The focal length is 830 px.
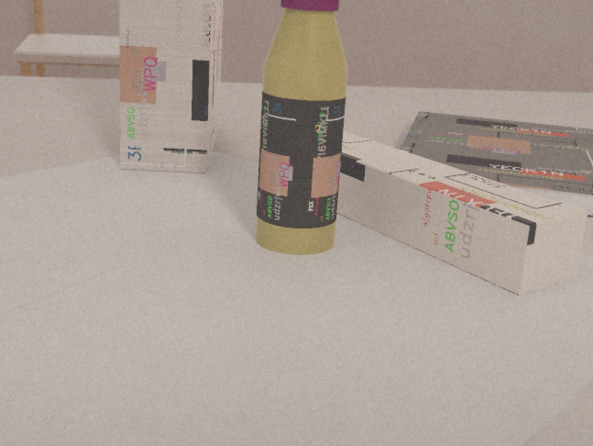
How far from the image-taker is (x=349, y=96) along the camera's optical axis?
0.931m

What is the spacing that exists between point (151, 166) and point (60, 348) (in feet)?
0.877

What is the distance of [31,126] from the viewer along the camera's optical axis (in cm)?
69.9

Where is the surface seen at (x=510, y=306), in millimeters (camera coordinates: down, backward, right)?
(40, -400, 103)

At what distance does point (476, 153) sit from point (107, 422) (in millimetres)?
418

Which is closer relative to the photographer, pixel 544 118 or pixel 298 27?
pixel 298 27

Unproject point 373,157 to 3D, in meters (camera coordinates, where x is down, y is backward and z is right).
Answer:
(-0.040, -0.508, 0.047)

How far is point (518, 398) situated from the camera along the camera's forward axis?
31.7 cm

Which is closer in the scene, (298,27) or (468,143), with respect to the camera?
(298,27)

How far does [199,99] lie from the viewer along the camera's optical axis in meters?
0.572

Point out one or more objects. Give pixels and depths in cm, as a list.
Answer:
- book (524,158): 62.7 cm
- bottle (301,123): 42.5 cm
- box (460,217): 43.5 cm

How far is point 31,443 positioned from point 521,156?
1.505 feet

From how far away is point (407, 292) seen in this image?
0.408 meters

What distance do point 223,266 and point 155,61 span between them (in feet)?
0.649

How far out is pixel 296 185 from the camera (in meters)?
0.435

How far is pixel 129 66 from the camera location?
1.847 feet

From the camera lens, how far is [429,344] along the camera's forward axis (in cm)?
35.6

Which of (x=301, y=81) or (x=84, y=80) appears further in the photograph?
(x=84, y=80)
